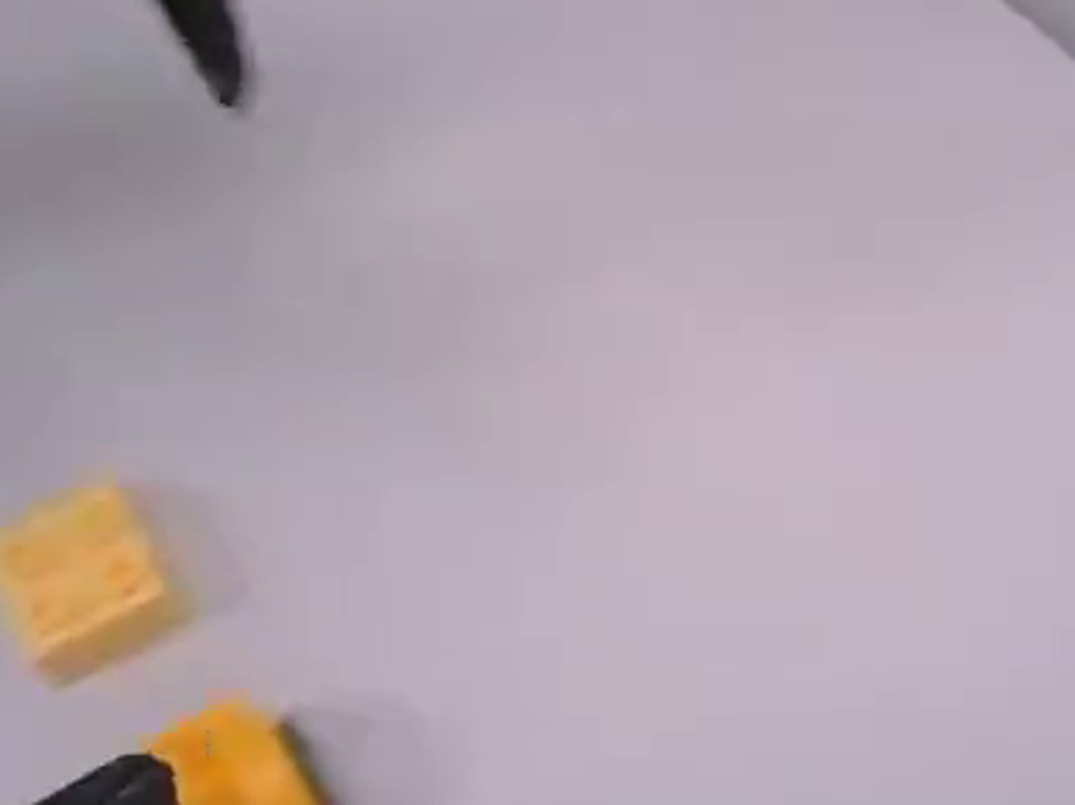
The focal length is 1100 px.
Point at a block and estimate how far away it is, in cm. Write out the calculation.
Position in the image: (87, 594)
Opposite edges: (43, 505), (115, 659)
Apparent size = sqrt((115 - 43)^2 + (659 - 505)^2) = 170 px
Actual size: about 4.1 cm
Distance from the camera = focal length * actual size / apparent size = 1100 * 4.1 / 170 = 26.5 cm
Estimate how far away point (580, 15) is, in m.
0.43
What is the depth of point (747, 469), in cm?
32.4
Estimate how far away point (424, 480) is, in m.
0.30
